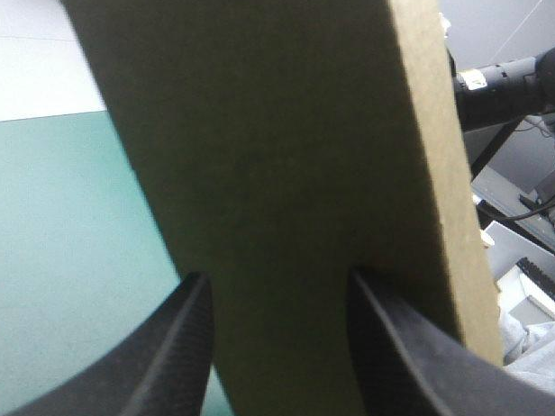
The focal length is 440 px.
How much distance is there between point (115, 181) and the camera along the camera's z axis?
662 millimetres

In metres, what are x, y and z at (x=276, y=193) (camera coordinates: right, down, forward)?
(0.000, -0.004, 0.123)

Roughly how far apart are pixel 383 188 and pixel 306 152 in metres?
0.021

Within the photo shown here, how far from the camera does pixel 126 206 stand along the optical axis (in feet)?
2.068

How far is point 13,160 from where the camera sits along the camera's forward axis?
1.901ft

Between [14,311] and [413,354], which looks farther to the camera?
[14,311]

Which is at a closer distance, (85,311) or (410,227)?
(410,227)

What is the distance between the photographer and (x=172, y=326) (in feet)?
0.293

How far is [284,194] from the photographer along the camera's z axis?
0.400ft

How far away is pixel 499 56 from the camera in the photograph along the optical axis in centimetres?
222.7

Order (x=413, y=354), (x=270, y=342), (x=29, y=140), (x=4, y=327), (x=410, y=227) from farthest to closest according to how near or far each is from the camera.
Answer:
(x=29, y=140) → (x=4, y=327) → (x=270, y=342) → (x=410, y=227) → (x=413, y=354)

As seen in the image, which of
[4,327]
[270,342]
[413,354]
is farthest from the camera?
[4,327]

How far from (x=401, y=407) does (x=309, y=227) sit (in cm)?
5.5

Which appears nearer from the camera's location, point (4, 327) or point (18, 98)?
point (4, 327)

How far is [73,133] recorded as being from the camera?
2.284 feet

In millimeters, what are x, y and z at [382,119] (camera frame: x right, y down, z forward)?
(25, -21, 104)

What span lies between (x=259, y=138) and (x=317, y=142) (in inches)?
0.65

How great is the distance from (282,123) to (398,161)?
31 mm

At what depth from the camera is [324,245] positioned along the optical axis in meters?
0.123

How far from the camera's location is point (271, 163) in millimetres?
120

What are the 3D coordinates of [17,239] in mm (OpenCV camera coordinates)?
(-281, 34, 488)

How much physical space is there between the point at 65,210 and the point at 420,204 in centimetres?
54.0

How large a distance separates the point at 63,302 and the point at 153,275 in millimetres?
115
